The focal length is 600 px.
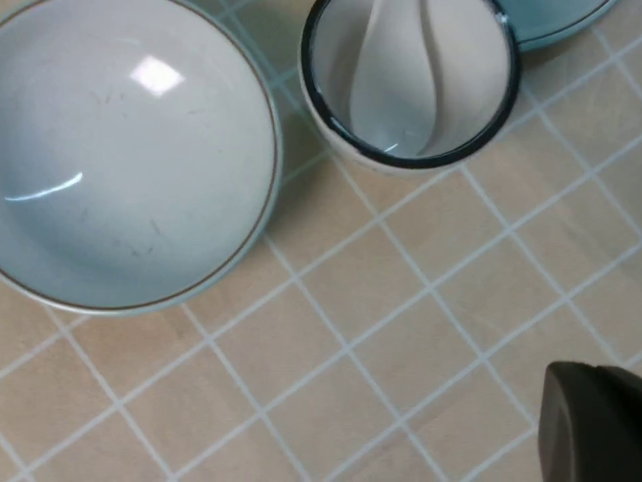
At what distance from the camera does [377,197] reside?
0.275 m

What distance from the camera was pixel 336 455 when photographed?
0.265m

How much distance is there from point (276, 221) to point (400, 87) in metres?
0.080

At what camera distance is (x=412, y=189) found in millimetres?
275

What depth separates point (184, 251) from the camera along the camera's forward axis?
27.2 centimetres

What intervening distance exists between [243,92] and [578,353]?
19.1cm

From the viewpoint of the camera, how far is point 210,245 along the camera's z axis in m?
0.271

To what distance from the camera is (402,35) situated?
0.773 feet

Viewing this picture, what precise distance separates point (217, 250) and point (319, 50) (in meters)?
0.105

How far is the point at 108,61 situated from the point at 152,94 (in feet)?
0.082

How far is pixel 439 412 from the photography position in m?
0.266

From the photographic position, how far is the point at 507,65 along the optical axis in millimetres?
205

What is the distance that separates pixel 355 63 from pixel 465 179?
0.254 feet

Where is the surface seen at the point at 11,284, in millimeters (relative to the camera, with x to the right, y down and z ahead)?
(-121, 17, 247)

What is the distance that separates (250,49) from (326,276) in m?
0.110

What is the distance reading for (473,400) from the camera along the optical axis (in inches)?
10.46

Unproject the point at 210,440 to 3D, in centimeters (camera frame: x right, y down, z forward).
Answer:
(-4.8, 8.7, 26.6)

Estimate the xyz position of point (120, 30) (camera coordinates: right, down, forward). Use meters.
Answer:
(-0.089, -0.094, 0.280)
